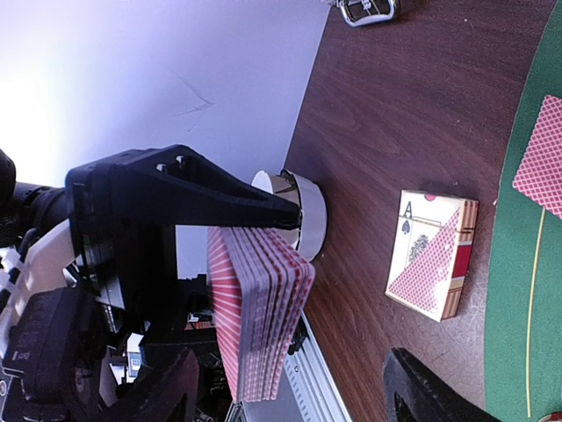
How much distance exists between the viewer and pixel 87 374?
7.4 centimetres

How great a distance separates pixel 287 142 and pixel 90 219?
0.479 m

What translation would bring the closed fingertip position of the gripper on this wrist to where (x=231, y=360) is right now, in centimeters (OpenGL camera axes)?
(-2.3, -0.4, -1.3)

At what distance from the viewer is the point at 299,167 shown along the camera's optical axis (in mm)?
471

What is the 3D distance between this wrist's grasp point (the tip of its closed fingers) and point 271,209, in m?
0.063

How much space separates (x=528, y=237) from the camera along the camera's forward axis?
0.144 metres

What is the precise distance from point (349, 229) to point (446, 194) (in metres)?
0.140

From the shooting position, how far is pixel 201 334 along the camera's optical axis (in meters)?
0.142

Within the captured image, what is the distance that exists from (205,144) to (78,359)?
49.6cm

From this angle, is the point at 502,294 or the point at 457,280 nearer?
the point at 502,294

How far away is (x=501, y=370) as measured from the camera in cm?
14.5

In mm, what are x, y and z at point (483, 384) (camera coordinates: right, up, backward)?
(143, -127, -157)

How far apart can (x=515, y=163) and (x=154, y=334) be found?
0.241 meters

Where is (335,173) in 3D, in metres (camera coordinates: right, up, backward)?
(0.063, 0.044, -0.372)

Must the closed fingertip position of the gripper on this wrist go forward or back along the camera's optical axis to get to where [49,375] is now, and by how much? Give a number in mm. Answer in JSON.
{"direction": "back", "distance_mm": 40}

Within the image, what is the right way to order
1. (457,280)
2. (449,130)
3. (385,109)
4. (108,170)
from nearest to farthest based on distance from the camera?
(108,170) < (457,280) < (449,130) < (385,109)

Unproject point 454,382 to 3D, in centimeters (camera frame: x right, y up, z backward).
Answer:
(13.3, -13.7, -18.1)

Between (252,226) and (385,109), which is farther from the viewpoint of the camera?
(385,109)

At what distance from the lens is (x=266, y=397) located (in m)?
0.103

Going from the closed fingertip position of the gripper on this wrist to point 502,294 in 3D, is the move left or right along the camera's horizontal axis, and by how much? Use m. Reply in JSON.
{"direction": "right", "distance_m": 0.143}

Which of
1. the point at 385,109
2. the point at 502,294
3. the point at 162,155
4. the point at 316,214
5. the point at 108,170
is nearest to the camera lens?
the point at 108,170

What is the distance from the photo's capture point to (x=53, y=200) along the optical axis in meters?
0.130

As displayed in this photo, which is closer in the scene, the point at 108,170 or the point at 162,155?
the point at 108,170

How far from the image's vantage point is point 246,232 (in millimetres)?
117

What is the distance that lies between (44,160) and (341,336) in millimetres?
605

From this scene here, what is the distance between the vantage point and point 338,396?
1.060 feet

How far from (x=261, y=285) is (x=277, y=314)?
1.3 cm
